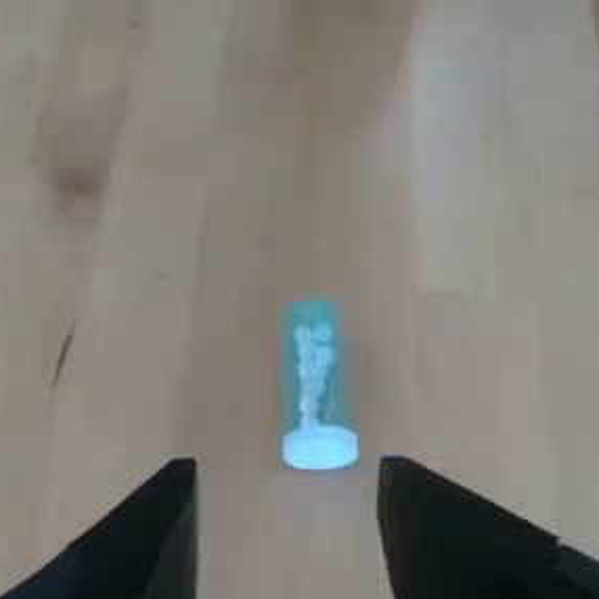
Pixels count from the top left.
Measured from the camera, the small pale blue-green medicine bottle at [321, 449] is 24 centimetres away.
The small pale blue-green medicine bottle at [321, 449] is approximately 2 centimetres in width.
